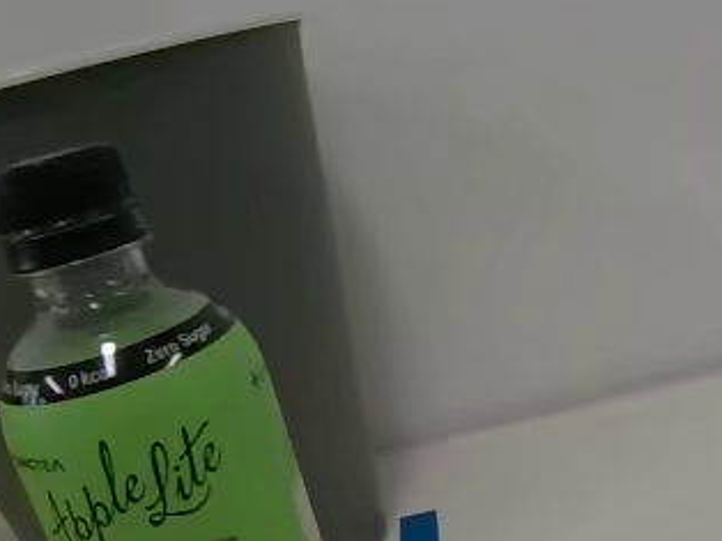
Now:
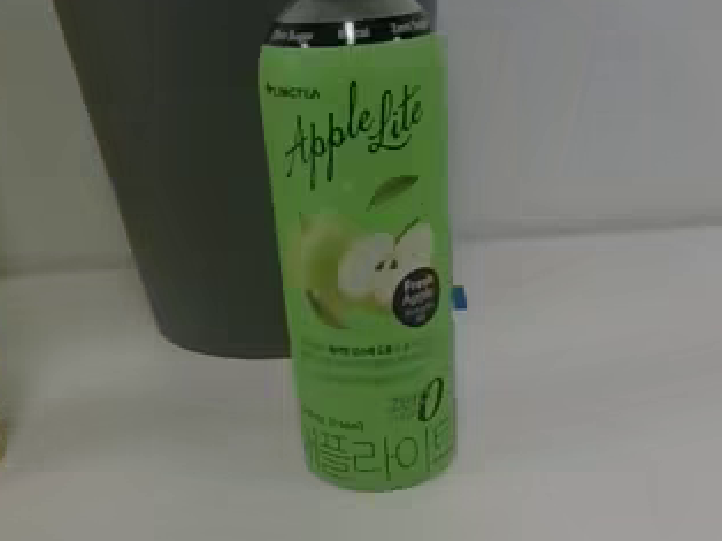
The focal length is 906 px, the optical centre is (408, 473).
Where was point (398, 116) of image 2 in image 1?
[183, 470]
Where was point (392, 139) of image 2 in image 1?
[180, 502]
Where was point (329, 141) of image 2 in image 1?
[94, 521]
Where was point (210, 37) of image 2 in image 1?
hidden
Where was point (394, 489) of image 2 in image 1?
out of view
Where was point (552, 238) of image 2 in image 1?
[545, 417]
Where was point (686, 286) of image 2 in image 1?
[707, 471]
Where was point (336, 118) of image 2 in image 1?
[94, 492]
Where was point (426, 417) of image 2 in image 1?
out of view
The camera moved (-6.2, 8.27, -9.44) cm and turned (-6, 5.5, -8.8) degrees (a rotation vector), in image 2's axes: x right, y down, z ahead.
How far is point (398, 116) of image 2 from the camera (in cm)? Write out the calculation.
Same point in image 1: (183, 470)
Lens distortion: small
Without the rotation = (183, 470) rotated by (6, -5.5, 8.8) degrees = (97, 331)
Disparity in x = 97 - 398 = -301 px
Pixels from centre = 97 - 408 = -311 px
Depth = (focal length × move right - pixels from centre × move ahead) / disparity = (906 × (-6.2) - (-311) × (-9.44)) / (-301) = (-5617.2 - 2935.84) / (-301) = -8553.04 / (-301) = 28.4 cm
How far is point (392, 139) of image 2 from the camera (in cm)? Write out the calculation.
Same point in image 1: (180, 502)
Lens distortion: small
Without the rotation = (180, 502) rotated by (6, -5.5, 8.8) degrees = (90, 363)
Disparity in x = 90 - 392 = -302 px
Pixels from centre = 90 - 408 = -318 px
Depth = (focal length × move right - pixels from centre × move ahead) / disparity = (906 × (-6.2) - (-318) × (-9.44)) / (-302) = (-5617.2 - 3001.92) / (-302) = -8619.12 / (-302) = 28.5 cm
